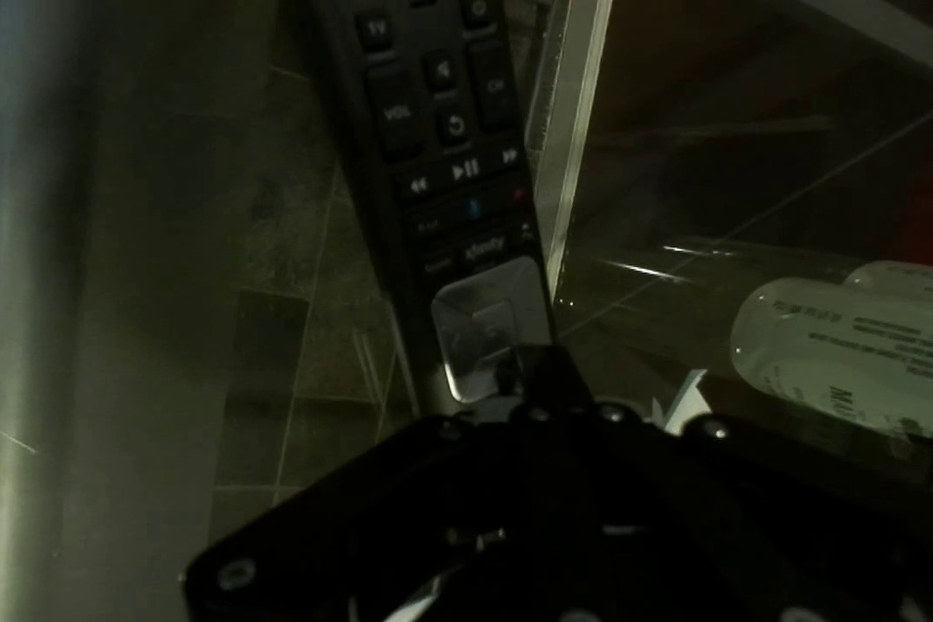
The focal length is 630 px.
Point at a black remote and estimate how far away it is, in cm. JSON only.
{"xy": [409, 57], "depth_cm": 14.4}
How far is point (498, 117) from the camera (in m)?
0.15
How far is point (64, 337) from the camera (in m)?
0.15
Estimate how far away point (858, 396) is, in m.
0.21
